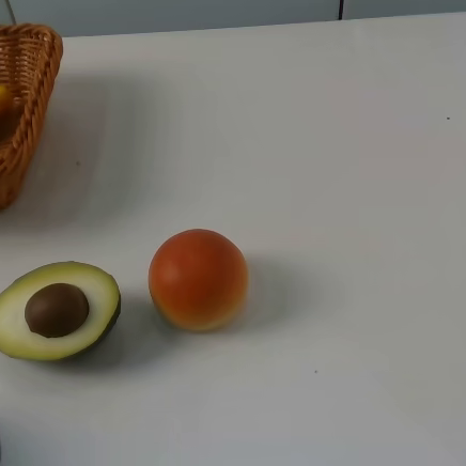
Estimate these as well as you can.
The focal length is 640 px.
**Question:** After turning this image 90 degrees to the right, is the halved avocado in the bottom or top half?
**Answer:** top

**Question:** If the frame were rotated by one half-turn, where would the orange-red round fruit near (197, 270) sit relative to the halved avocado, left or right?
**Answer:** left

